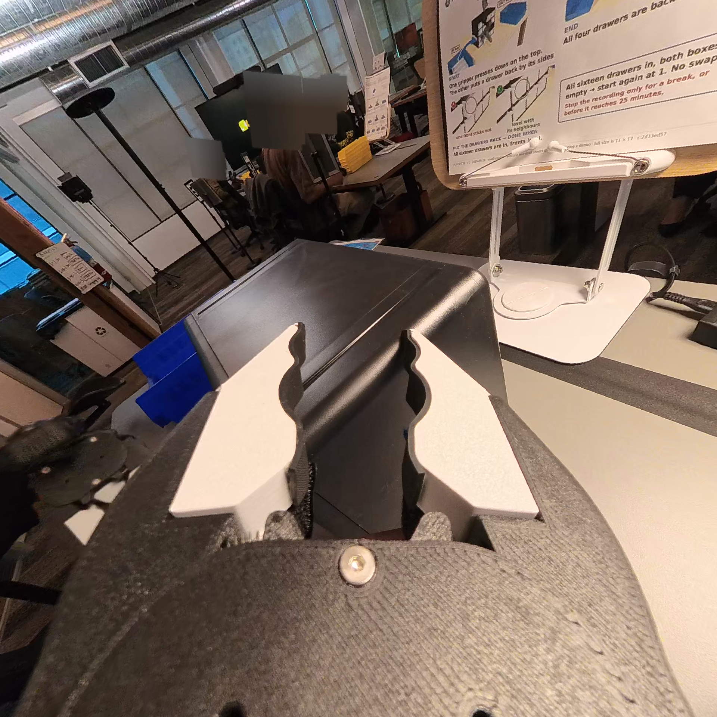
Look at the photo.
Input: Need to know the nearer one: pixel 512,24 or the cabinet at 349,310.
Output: cabinet at 349,310
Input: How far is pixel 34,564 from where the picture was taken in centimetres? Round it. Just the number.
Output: 185
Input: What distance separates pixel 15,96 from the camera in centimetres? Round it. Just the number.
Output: 454
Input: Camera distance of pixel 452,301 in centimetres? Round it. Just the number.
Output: 16
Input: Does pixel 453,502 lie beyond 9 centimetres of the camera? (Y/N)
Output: N
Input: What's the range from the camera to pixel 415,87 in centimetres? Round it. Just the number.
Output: 417
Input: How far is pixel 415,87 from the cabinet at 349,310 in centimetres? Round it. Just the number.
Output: 550
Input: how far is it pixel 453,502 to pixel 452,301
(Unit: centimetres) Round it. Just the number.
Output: 12
